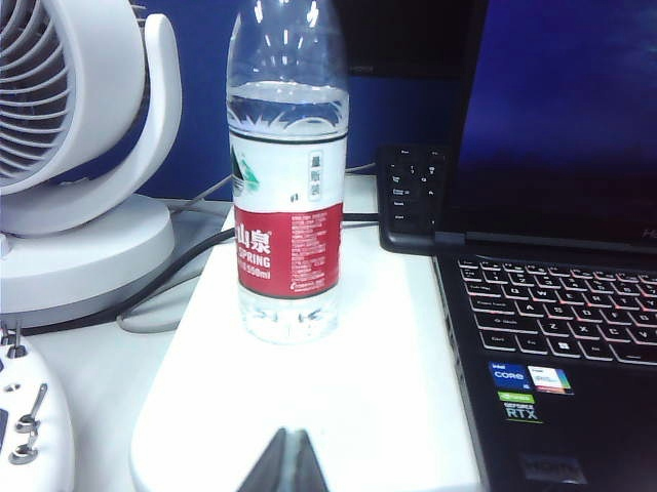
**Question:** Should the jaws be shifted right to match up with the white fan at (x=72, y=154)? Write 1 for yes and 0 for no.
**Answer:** 0

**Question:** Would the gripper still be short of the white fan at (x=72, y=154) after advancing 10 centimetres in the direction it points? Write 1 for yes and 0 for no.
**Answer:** 1

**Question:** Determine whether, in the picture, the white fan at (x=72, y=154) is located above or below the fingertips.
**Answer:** above

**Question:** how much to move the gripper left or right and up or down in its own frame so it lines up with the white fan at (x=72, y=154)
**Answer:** left by 18.0 centimetres, down by 2.3 centimetres

